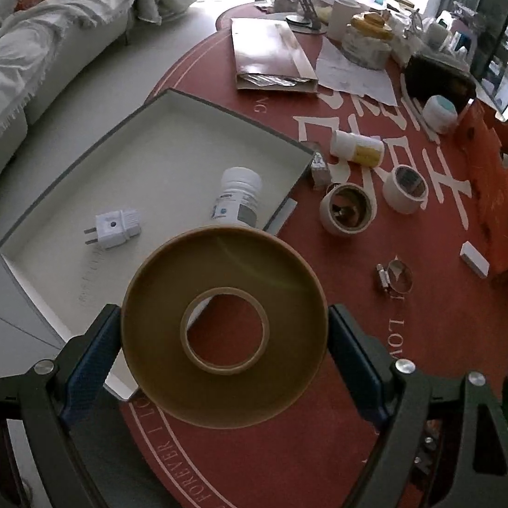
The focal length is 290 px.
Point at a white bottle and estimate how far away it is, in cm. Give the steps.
Location: (237, 202)
Endpoints: (219, 194), (257, 200)
Apparent size = sqrt((257 - 219)^2 + (200 - 194)^2) = 38 px
True size: about 3.3 cm
Depth = focal length * true size / apparent size = 290 * 3.3 / 38 = 25.2 cm
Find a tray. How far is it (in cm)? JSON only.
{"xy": [160, 164], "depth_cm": 31.1}
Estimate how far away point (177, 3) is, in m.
1.283
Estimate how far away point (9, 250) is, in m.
0.245
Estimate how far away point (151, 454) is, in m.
0.177
